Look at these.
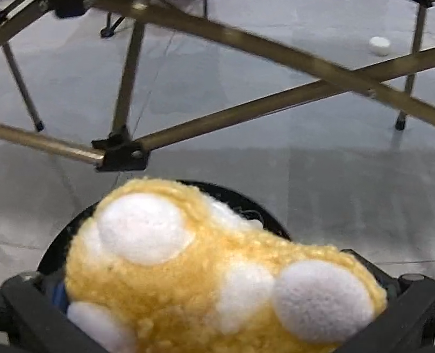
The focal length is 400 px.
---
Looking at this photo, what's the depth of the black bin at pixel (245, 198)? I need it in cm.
Around 33.8 centimeters
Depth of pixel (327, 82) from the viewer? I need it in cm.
Around 25.3 centimeters
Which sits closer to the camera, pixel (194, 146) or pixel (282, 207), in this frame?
Pixel (282, 207)
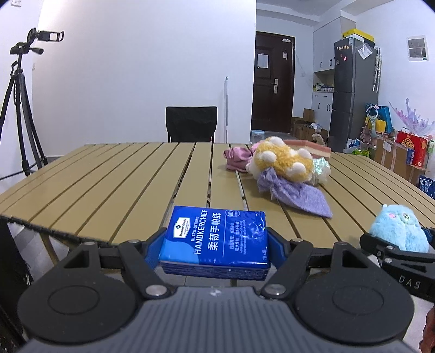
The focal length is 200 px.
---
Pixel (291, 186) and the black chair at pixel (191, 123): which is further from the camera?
The black chair at pixel (191, 123)
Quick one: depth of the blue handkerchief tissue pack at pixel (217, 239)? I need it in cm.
Around 13.0 centimeters
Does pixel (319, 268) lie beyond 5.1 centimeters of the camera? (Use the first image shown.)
Yep
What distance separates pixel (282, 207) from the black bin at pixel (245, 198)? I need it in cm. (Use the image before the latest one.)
Around 34.8 centimeters
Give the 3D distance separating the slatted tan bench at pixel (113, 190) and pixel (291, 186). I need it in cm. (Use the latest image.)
Around 31.9 centimeters
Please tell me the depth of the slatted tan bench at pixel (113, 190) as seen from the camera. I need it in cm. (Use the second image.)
Around 34.9 centimeters
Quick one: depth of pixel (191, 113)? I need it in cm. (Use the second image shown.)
Around 134.5 centimeters
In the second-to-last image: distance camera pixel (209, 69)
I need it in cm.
Around 99.5 centimeters
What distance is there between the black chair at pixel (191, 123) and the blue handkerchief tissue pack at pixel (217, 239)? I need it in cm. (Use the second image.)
Around 132.4 centimeters
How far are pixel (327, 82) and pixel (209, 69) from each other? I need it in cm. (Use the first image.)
Around 77.8 centimeters
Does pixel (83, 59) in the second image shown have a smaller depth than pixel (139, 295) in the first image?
Nope
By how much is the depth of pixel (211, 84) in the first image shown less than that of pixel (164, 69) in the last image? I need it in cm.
67.4 centimeters
